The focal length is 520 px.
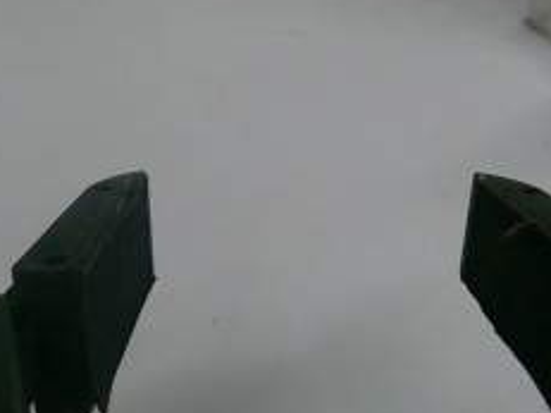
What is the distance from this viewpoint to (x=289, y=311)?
0.186m

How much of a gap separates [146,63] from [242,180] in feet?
0.344

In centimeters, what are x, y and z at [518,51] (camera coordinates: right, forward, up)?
(15.0, 31.7, 9.6)

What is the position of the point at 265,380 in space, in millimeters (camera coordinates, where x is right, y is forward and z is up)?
(-3, 169, -56)

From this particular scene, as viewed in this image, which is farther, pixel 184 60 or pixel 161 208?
pixel 184 60

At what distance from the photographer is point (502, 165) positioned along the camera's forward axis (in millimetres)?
246

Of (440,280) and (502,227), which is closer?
(502,227)

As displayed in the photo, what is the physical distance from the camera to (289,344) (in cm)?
17.8

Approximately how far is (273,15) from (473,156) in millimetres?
159

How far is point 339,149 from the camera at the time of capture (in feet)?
0.805

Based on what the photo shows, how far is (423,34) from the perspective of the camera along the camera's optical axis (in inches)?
12.74

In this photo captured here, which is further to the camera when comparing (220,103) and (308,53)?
(308,53)

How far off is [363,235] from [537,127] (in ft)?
0.408

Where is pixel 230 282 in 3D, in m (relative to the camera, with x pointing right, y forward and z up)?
(-0.017, 0.192, -0.028)

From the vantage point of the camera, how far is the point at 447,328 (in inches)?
7.34

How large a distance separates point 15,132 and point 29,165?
0.026 meters

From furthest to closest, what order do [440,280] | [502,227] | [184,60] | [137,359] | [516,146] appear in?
[184,60], [516,146], [440,280], [137,359], [502,227]

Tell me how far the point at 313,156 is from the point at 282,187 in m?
0.025

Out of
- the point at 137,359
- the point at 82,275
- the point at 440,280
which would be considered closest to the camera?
the point at 82,275

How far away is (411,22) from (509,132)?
11.1 centimetres

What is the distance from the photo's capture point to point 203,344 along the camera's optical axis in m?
0.175

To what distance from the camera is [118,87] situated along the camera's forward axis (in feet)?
0.872

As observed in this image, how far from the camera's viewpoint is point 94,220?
81 millimetres
